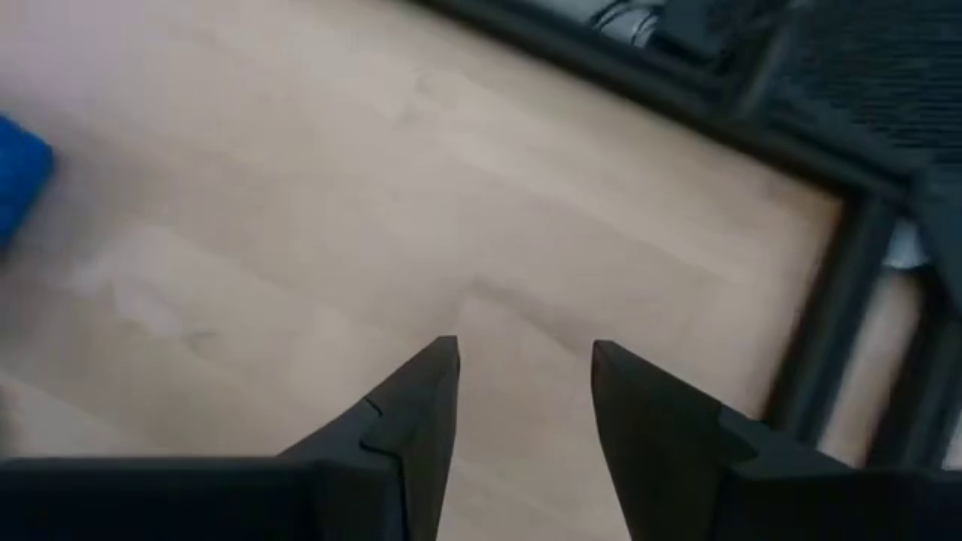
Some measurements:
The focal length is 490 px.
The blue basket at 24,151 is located 0.254 metres from the end effector's fingertips.
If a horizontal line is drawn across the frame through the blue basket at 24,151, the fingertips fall below it.
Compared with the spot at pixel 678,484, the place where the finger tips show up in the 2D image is higher.
